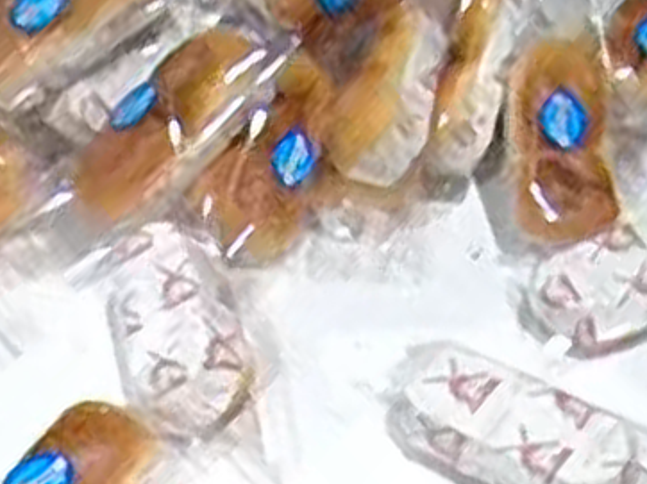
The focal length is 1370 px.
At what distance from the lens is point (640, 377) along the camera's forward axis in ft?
2.722

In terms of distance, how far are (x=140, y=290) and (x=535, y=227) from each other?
278 mm

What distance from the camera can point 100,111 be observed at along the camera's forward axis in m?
0.897

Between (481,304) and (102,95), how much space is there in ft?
0.904

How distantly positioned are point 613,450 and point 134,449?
0.266 metres

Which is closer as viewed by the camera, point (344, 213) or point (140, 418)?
point (140, 418)

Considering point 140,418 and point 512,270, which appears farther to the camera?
point 512,270

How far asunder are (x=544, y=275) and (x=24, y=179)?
0.341 m

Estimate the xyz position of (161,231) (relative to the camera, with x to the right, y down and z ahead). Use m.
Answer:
(-0.098, -0.006, 0.859)

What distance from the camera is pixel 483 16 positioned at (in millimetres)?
932

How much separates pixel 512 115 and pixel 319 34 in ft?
0.459

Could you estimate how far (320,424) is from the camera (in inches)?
32.19

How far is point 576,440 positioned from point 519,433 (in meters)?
0.032

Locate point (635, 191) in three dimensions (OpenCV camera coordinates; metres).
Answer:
(0.226, -0.037, 0.982)

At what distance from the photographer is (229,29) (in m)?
0.928

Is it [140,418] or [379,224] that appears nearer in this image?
[140,418]

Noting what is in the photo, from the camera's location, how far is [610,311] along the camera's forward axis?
33.33 inches

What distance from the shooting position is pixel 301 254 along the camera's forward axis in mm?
926

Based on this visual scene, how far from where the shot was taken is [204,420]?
30.97 inches

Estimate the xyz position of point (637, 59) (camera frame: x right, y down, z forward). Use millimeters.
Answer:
(220, -129, 960)

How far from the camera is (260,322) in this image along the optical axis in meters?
0.880
